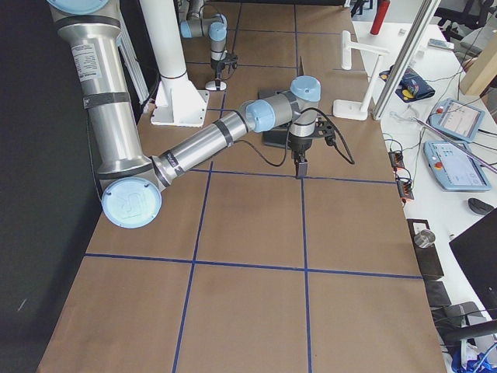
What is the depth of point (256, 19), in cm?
204.6
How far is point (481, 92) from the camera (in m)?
1.712
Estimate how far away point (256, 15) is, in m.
2.069
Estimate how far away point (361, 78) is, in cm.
163.5
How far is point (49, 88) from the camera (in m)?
0.900
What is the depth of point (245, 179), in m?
1.231
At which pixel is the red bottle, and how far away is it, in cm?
(381, 12), 200.2 cm
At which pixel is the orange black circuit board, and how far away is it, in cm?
(396, 158), 138.1 cm
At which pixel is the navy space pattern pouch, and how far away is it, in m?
(411, 86), 1.723 m
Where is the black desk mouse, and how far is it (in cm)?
(478, 206), 124.7 cm
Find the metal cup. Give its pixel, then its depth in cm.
(425, 238), 108.7 cm
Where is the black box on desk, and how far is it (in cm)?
(424, 238), 108.2 cm
